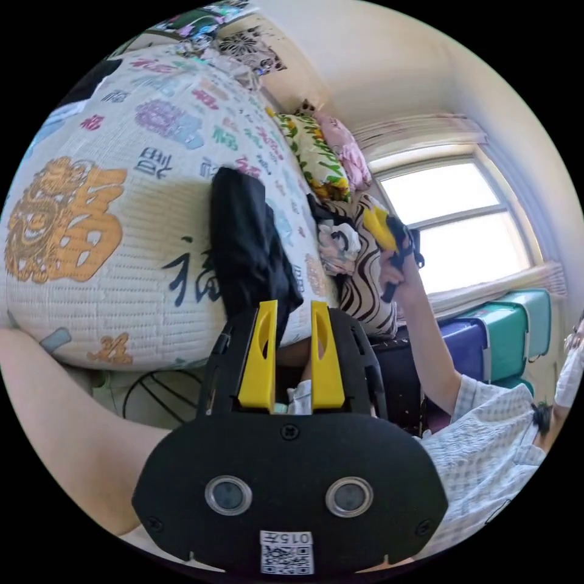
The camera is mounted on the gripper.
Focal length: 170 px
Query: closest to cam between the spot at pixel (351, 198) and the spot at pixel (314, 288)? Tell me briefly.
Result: The spot at pixel (314, 288), by the look of it.
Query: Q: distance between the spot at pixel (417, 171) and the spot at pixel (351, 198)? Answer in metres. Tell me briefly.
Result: 0.979 m
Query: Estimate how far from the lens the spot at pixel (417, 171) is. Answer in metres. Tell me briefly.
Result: The camera is 1.251 m from the spot at pixel (417, 171).
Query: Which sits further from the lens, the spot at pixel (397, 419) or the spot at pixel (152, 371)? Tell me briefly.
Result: The spot at pixel (397, 419), I'd say.
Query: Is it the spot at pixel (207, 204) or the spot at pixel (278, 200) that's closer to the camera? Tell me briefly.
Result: Looks like the spot at pixel (207, 204).
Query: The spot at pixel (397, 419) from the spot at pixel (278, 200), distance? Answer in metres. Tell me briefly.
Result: About 1.038 m, straight-line.
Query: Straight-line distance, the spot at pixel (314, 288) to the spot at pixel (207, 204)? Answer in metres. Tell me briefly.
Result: I'd say 0.419 m.
